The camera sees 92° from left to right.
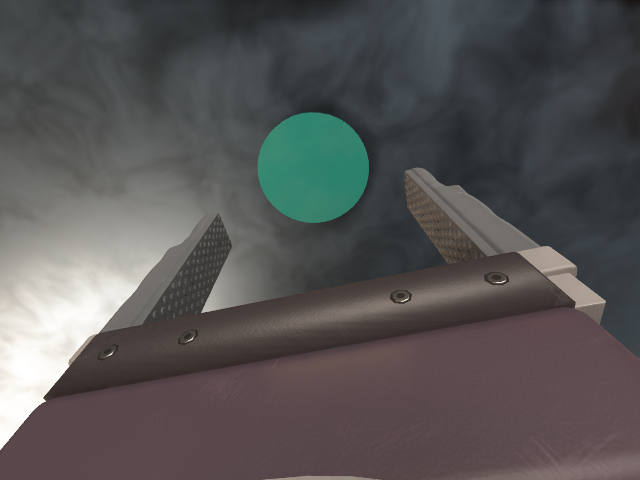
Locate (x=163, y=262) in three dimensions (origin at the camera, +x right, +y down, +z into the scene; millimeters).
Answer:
(-70, 10, 138)

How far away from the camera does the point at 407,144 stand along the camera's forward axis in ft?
0.894

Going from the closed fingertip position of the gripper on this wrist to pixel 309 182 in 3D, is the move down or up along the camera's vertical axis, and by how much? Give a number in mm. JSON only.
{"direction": "up", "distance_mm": 35}

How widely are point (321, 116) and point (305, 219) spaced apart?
9.5cm

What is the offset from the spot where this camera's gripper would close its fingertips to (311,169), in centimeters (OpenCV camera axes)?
(-0.4, -4.5, 9.0)

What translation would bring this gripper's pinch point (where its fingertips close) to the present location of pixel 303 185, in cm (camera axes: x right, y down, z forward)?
(-1.1, -3.2, 9.7)

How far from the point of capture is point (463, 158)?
28.0cm

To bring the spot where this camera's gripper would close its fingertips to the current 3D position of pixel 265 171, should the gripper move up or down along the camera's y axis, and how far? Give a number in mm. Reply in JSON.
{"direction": "up", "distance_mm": 44}

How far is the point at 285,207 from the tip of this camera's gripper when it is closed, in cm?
11.2

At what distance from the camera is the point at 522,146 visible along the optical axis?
10.85 inches

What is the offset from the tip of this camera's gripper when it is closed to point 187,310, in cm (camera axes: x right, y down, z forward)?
(-5.2, 4.7, -5.6)

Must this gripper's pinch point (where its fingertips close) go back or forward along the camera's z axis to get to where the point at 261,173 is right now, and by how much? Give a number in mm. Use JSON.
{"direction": "forward", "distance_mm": 91}

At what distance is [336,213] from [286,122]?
94mm

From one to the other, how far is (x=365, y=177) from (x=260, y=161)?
95 mm

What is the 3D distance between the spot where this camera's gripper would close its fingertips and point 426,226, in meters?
0.067

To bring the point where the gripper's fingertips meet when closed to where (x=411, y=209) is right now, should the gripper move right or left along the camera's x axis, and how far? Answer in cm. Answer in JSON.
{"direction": "right", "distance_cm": 5.6}

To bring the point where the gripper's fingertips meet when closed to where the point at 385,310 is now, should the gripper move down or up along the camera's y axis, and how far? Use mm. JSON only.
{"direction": "down", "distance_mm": 33}

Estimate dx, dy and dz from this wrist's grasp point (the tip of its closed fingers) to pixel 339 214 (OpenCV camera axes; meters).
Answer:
(0.023, -0.007, 0.112)

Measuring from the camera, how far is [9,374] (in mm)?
402

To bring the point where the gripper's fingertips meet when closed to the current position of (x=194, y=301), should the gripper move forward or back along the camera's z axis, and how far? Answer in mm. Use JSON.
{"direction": "back", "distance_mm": 48}
